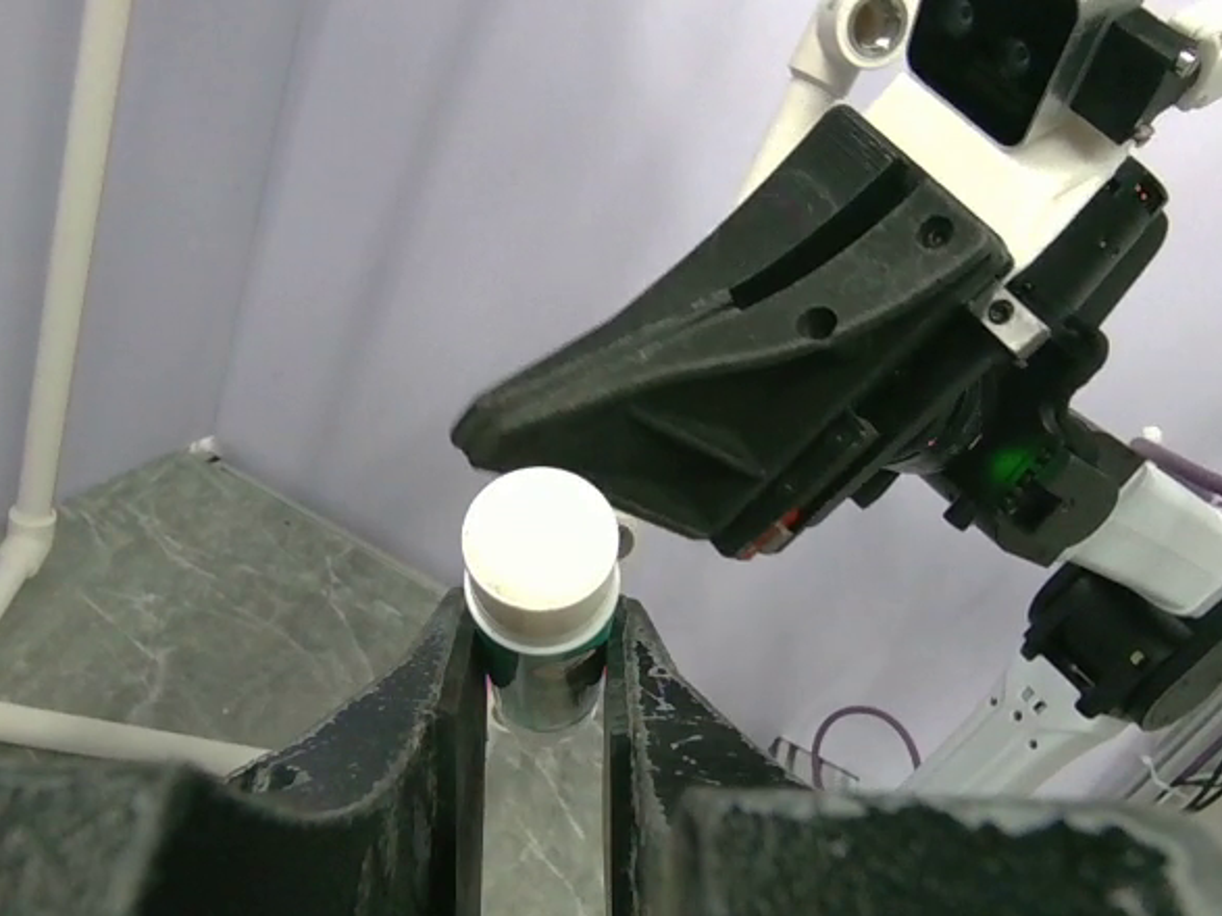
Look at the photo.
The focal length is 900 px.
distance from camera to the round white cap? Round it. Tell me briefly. 10 centimeters, roughly.
